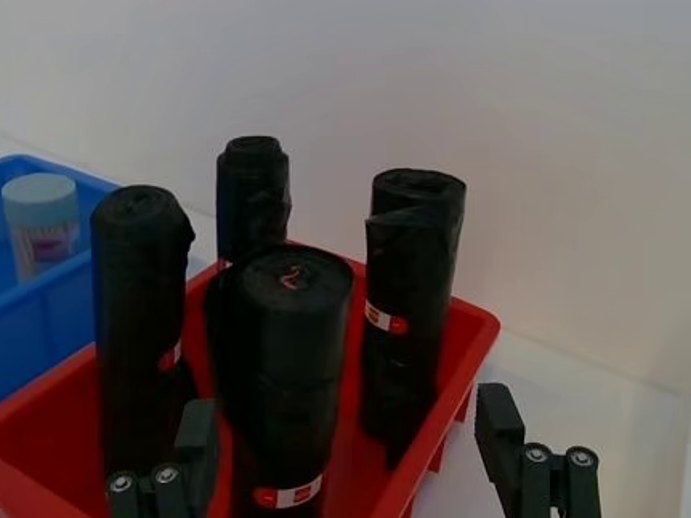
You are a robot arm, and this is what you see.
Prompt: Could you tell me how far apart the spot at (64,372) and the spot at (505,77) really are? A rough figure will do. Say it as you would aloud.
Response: Thirteen inches

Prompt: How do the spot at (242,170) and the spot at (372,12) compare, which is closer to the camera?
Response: The spot at (242,170)

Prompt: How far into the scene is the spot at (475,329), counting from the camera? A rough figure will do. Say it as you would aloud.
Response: Fifteen inches

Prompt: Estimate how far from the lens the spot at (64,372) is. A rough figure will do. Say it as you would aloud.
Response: Twelve inches

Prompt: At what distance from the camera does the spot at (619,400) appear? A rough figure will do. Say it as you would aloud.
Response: Seventeen inches

